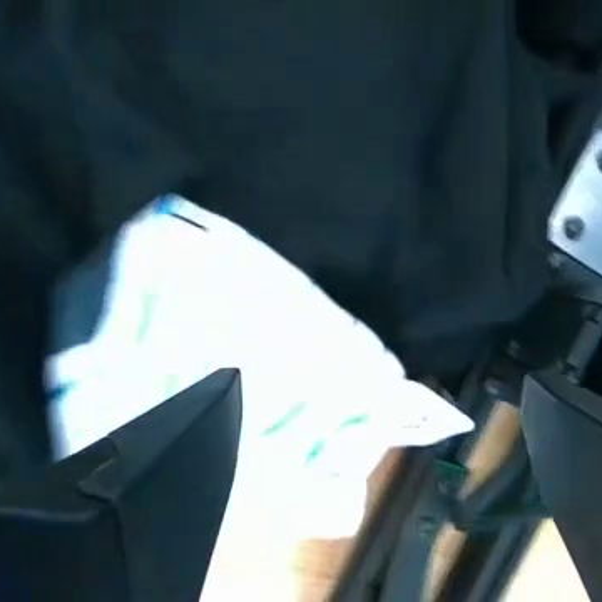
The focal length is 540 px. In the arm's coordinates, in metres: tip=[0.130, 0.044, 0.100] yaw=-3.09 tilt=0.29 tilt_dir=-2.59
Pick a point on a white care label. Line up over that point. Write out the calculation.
White care label: pixel (248, 310)
Going straight down, the gripper lands at: (327, 322)
Error right in the picture ≈ -0.023 m
Error up in the picture ≈ 0.005 m
Picture right, in the arm's axes = (cos(yaw), sin(yaw)) = (cos(-3.09), sin(-3.09)) = (-0.999, -0.052)
Picture up, in the arm's axes = (-sin(yaw), cos(yaw)) = (0.052, -0.999)
Move = error right * picture right + error up * picture up = -0.023 * (-0.999, -0.052) + 0.005 * (0.052, -0.999) = (0.023, -0.004) m
Goal = tip + move = (0.130, 0.044) + (0.023, -0.004) = (0.153, 0.040) m
Distance to move = sqrt(0.023^2 + (-0.004)^2) = 0.023 m
Lined up already (within 0.02 m)? 0.023 >= 0.02, so no
